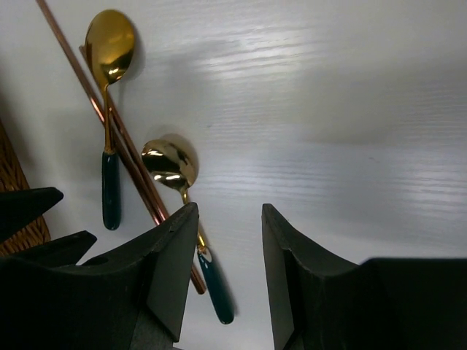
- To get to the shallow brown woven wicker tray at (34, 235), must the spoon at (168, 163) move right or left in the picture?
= left
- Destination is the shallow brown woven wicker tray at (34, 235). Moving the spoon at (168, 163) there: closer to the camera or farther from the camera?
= farther
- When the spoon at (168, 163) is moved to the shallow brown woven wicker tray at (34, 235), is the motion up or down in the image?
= down
